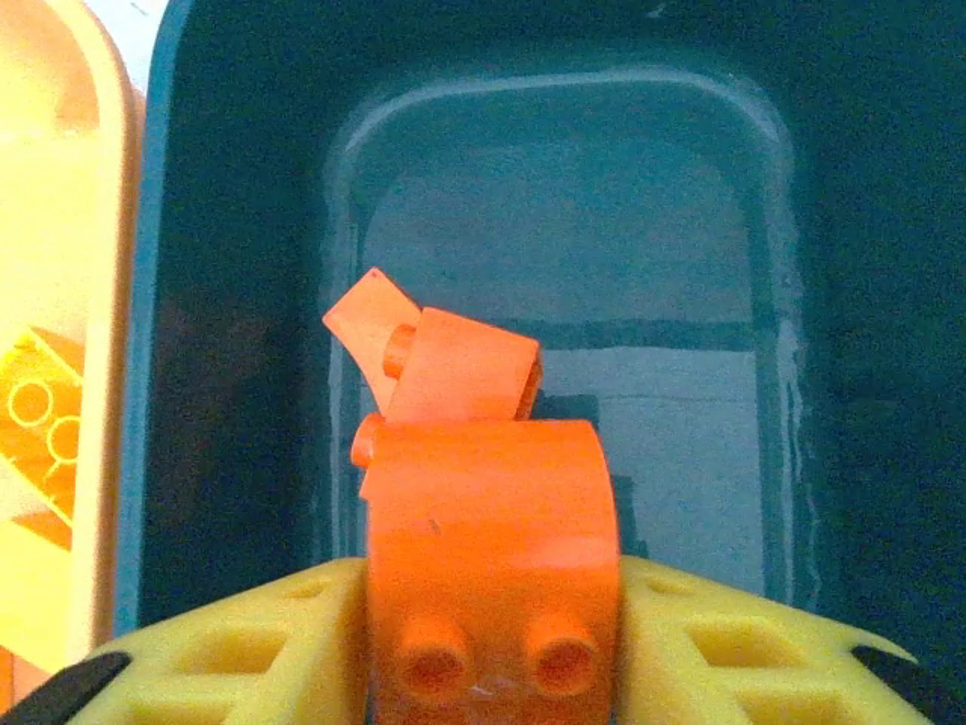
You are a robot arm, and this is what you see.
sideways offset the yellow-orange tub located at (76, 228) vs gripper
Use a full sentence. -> Compared with the fingertips, the yellow-orange tub located at (76, 228) sits off to the side by 134 mm to the left.
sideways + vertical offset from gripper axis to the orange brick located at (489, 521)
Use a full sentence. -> To line the gripper up with the orange brick located at (489, 521), it should move 0 mm to the right and 19 mm up.
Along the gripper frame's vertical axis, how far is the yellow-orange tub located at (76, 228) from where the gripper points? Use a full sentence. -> In the wrist view, the vertical jog that puts the tool tip in line with the yellow-orange tub located at (76, 228) is 27 mm up.
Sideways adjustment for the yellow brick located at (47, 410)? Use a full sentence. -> With respect to the gripper tips, the lateral displacement of the yellow brick located at (47, 410) is 121 mm to the left.
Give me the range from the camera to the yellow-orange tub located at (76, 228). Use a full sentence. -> The scene depth at the yellow-orange tub located at (76, 228) is 193 mm.
